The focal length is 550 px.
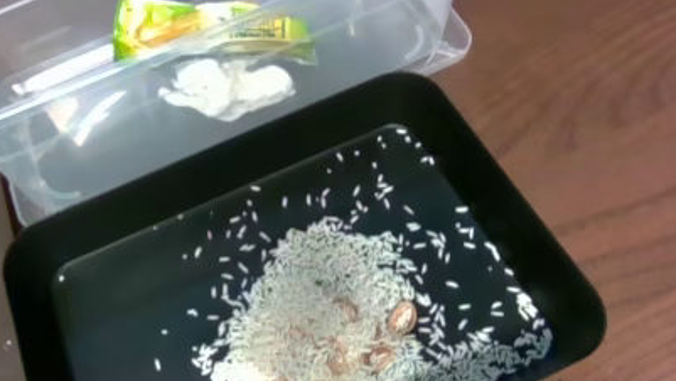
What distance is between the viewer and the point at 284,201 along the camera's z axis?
334 mm

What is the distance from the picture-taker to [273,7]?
28.5cm

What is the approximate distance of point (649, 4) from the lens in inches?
16.19

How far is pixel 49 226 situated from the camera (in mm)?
294

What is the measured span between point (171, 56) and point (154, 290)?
13.2 centimetres

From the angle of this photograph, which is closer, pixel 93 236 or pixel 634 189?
pixel 93 236

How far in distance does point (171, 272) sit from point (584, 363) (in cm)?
22.6

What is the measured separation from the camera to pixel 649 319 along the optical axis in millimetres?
302

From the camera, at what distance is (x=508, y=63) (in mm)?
387

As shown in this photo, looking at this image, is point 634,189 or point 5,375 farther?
point 634,189

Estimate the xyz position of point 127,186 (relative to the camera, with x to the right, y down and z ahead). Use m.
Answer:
(-0.122, -0.003, 0.304)

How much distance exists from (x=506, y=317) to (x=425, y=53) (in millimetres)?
180

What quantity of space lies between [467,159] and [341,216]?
0.255 ft

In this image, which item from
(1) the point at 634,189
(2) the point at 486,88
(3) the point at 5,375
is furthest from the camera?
(2) the point at 486,88

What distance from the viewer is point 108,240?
317 millimetres

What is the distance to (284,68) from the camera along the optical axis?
349 millimetres

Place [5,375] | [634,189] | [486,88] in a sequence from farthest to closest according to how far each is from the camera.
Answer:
[486,88] > [634,189] > [5,375]

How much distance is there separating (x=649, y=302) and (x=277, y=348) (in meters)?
0.196

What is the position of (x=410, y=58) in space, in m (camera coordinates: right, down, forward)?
(0.046, -0.086, 0.378)

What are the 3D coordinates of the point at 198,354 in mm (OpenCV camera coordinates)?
(-77, 90, 287)

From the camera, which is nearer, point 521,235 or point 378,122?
point 521,235

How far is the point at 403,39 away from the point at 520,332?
7.75 inches

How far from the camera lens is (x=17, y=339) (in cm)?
26.0
